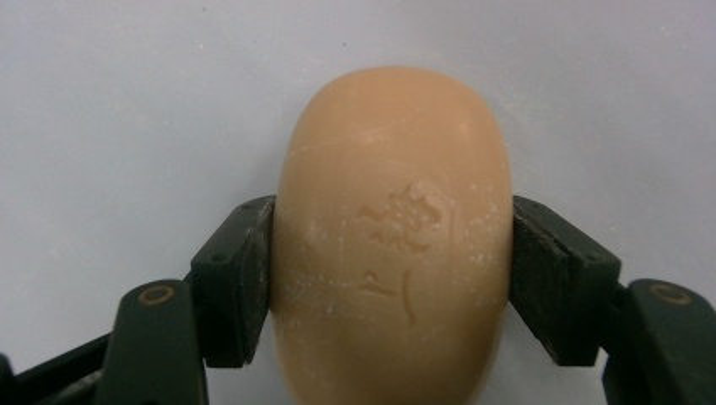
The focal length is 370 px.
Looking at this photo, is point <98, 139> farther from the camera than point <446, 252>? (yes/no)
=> Yes
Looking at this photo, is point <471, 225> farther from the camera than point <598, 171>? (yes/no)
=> No
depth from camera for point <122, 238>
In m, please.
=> Roughly 0.109 meters
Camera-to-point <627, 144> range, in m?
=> Roughly 0.104 meters
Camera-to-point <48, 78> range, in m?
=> Roughly 0.110 meters
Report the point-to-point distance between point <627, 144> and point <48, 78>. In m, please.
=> Roughly 0.172 meters
